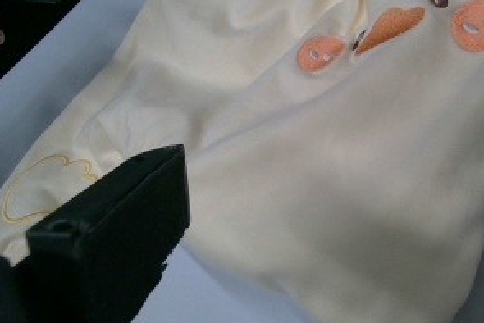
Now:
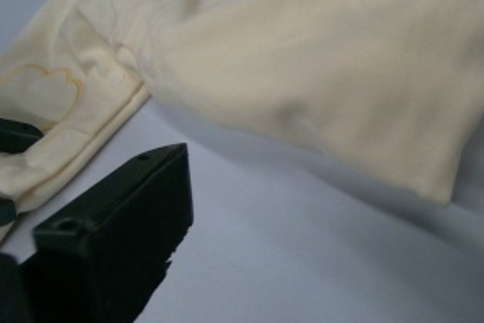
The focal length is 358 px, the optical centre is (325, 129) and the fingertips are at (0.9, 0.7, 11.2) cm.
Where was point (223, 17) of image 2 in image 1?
[218, 164]
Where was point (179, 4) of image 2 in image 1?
[183, 133]
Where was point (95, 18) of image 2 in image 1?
[112, 132]
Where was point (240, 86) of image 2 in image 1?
[229, 240]
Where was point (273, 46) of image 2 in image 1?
[261, 203]
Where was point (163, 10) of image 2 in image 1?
[168, 139]
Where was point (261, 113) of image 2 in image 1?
[247, 271]
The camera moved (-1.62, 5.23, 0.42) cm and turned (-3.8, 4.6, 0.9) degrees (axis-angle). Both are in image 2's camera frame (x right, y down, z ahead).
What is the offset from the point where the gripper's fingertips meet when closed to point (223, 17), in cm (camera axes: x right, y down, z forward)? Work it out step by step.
Same point in image 1: (218, 164)
Lens distortion: small
Corrected for the turn = (218, 164) rotated by (3.8, -4.6, -0.9) degrees = (187, 143)
Shift in y = 143 - 17 = 126 px
Pixels from centre = 143 - 129 = 14 px
Depth = (focal length * move down - pixels from centre * move ahead) / shift = (358 * 5.23 - 14 * 0.42) / 126 = (1872.34 - 5.88) / 126 = 1866.46 / 126 = 14.8 cm
Right of the camera = (x - centre x) * depth / focal length = (223 - 325) * 14.8 / 358 = -4.2 cm
Down from the camera = (y - centre y) * depth / focal length = (17 - 129) * 14.8 / 358 = -4.6 cm
Offset = (right, down, depth) - fingertips = (-4.2, -4.6, 14.8) - (0.9, 0.7, 11.2) = (-5.1, -5.3, 3.6) cm
Would the fingertips close on that exact spot? no
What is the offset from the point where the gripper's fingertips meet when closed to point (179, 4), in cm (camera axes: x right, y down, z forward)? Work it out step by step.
Same point in image 1: (183, 133)
Lens distortion: small
Corrected for the turn = (183, 133) rotated by (3.8, -4.6, -0.9) degrees = (148, 111)
Shift in y = 111 - 4 = 107 px
Pixels from centre = 111 - 129 = -18 px
Depth = (focal length * move down - pixels from centre * move ahead) / shift = (358 * 5.23 - (-18) * 0.42) / 107 = (1872.34 - (-7.56)) / 107 = 1879.9 / 107 = 17.6 cm
Right of the camera = (x - centre x) * depth / focal length = (179 - 325) * 17.6 / 358 = -7.2 cm
Down from the camera = (y - centre y) * depth / focal length = (4 - 129) * 17.6 / 358 = -6.1 cm
Offset = (right, down, depth) - fingertips = (-7.2, -6.1, 17.6) - (0.9, 0.7, 11.2) = (-8.1, -6.8, 6.4) cm
Would the fingertips close on that exact spot? no
